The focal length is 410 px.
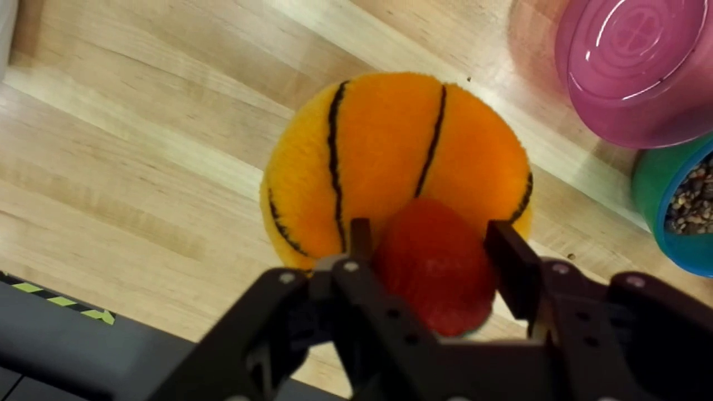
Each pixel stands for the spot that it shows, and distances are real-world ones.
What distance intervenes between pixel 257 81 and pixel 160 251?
0.173 m

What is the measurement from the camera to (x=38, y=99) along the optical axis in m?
0.282

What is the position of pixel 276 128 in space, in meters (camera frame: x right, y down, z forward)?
(-0.057, -0.052, 0.290)

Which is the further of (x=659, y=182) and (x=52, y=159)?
(x=52, y=159)

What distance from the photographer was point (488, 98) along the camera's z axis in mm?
277

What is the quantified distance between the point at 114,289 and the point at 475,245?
13.60 inches

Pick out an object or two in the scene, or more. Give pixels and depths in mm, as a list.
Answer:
- red ball (437, 273): 136 mm

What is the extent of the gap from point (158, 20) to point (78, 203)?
0.164m

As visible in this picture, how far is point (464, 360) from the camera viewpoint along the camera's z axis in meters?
0.088

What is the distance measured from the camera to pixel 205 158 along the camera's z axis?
0.302 metres

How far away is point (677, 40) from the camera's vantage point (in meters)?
0.257

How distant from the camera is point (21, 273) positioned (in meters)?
0.359

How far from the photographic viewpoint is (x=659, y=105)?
0.899 feet

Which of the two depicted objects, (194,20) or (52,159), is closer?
(194,20)

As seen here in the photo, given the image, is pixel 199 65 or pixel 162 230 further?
pixel 162 230

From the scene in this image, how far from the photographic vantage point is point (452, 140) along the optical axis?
6.77 inches

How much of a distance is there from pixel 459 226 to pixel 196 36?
0.211 meters

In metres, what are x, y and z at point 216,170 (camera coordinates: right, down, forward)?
(-0.105, -0.023, 0.307)
